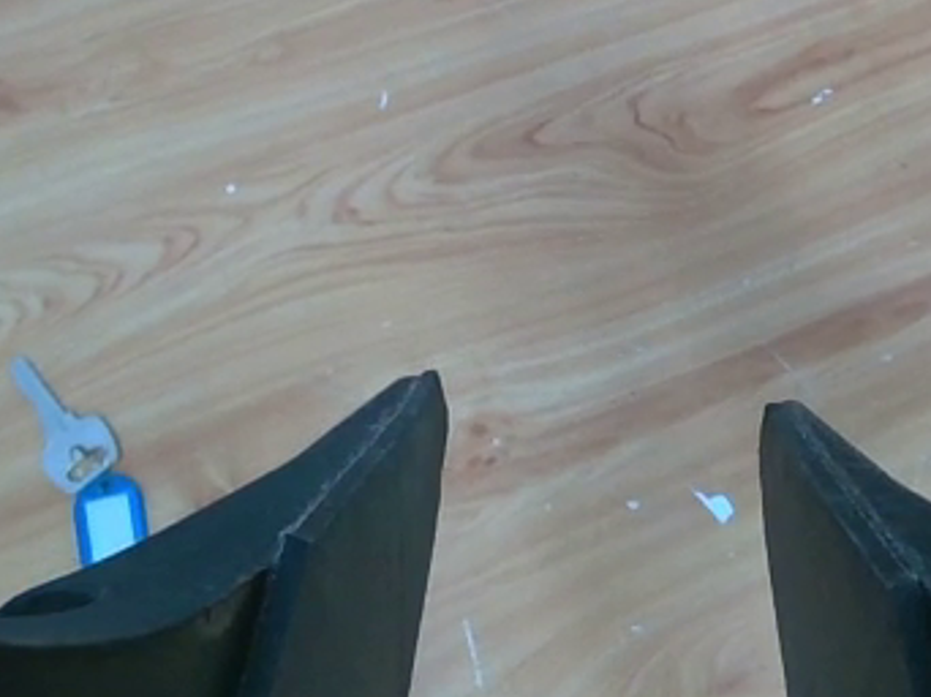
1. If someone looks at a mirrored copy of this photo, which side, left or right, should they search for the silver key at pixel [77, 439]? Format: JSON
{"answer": "right"}
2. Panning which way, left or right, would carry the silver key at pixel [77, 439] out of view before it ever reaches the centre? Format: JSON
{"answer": "right"}
